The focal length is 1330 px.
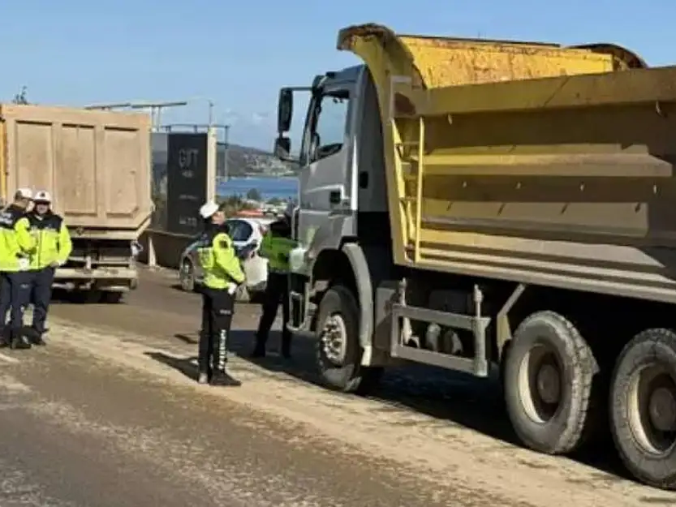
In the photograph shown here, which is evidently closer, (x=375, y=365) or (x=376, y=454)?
(x=376, y=454)

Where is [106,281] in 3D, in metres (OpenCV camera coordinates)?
(-3.45, 0.42, 19.80)

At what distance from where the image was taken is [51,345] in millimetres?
14433

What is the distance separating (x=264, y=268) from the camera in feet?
62.6

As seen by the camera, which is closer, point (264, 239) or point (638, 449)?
point (638, 449)

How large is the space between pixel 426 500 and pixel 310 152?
5.43 meters

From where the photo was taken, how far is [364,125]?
450 inches

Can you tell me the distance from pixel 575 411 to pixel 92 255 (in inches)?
484

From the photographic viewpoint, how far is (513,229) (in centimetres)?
944

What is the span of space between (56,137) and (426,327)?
1051cm

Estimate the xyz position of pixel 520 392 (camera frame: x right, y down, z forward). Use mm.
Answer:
(1271, 966, 9313)

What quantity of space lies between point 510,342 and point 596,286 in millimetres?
1109

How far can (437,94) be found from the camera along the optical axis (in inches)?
401

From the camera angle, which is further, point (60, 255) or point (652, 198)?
point (60, 255)

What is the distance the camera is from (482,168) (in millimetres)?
9745

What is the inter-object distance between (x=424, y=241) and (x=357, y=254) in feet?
3.30

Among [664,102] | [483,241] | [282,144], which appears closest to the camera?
[664,102]

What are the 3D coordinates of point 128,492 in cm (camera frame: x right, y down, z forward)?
(-118, 135, 749)

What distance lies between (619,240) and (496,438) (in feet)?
6.63

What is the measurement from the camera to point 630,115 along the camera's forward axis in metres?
8.22

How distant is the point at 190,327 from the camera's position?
16837mm

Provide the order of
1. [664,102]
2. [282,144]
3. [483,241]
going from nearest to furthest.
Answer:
[664,102]
[483,241]
[282,144]

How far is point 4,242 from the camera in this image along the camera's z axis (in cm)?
1440
